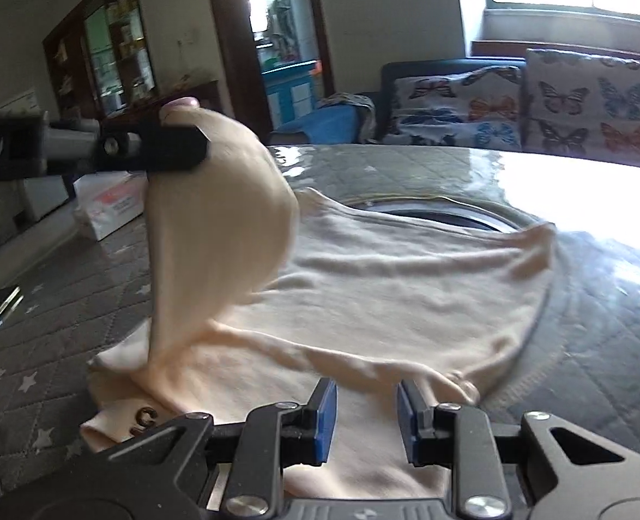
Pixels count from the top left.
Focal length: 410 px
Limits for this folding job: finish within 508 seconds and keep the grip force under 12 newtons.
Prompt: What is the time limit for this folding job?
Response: The job must be finished within 508 seconds.

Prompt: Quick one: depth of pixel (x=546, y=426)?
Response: 71 mm from the camera.

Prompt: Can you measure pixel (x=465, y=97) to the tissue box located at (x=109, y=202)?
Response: My estimate is 1554 mm.

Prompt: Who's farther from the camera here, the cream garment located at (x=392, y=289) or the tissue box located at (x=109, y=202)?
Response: The tissue box, I'd say.

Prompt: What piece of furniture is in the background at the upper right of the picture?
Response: It is a blue sofa.

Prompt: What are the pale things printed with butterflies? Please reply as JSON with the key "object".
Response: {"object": "cushions"}

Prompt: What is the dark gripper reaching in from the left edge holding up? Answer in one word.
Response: Fabric

